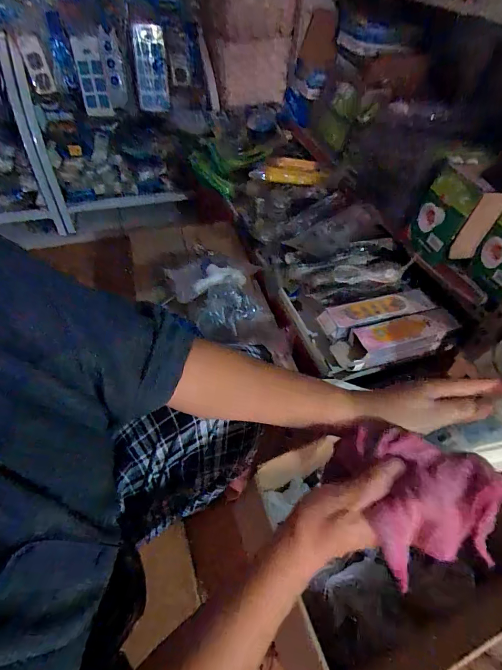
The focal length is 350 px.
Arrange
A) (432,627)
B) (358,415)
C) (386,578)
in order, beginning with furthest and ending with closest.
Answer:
(386,578) > (432,627) > (358,415)

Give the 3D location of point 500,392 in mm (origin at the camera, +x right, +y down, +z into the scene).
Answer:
(229, 53, 318)

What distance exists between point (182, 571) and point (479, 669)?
520 millimetres

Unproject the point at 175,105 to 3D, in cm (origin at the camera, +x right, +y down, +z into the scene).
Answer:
(-26.1, -79.1, 119.3)

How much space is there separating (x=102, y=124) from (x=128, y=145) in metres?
0.092

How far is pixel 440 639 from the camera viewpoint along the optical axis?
1.601 ft

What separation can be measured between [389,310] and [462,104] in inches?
15.43

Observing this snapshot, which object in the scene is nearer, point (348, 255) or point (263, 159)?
point (348, 255)

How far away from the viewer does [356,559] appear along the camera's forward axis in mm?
585

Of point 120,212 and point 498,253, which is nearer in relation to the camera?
point 498,253

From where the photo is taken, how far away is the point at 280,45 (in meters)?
0.936

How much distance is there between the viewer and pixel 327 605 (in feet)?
1.745

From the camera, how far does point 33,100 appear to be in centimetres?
111.1

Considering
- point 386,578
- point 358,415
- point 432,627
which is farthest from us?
point 386,578

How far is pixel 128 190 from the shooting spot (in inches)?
48.66

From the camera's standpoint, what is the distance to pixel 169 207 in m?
1.273

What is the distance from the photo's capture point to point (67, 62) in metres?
1.049

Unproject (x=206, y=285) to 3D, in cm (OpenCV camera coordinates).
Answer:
(-8.4, -9.4, 65.6)

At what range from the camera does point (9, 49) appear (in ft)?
3.333

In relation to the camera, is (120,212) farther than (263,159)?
Yes

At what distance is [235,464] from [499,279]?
1.835ft

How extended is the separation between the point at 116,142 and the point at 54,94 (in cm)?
21.8

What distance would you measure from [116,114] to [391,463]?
4.173 ft
